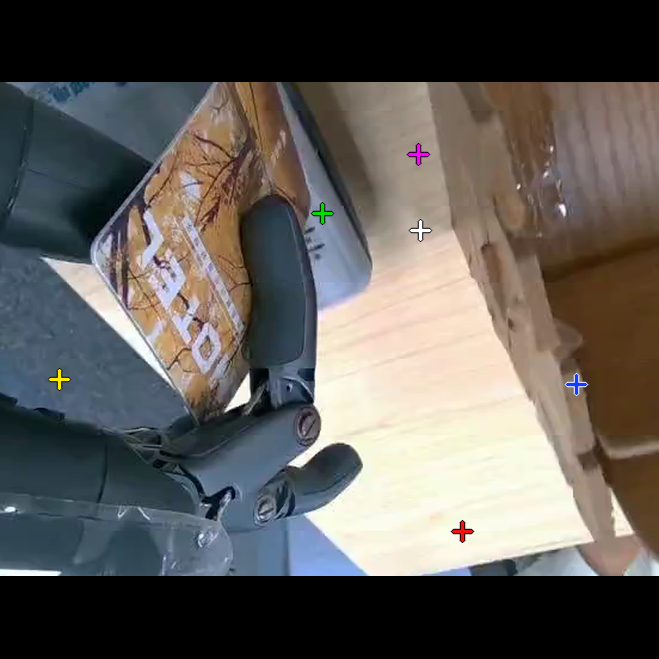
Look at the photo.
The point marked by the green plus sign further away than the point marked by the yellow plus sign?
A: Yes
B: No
B
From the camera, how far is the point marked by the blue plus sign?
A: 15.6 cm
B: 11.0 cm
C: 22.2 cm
B
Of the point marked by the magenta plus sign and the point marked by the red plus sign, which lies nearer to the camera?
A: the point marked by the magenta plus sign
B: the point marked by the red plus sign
A
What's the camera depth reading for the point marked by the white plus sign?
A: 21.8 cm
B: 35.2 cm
A
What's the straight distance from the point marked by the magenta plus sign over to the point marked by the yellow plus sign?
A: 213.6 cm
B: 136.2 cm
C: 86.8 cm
B
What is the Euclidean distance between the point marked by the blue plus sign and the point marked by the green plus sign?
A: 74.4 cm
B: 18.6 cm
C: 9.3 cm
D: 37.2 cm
C
